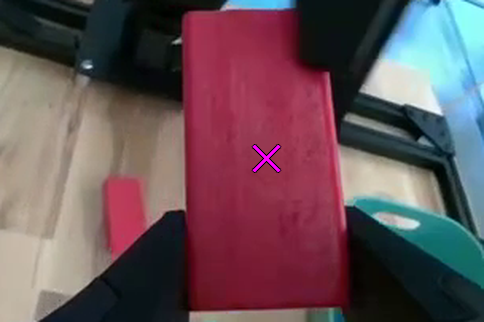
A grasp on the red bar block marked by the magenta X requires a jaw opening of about 29 millimeters.
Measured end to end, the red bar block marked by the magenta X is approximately 59 millimeters.
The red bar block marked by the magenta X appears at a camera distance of 98 millimeters.
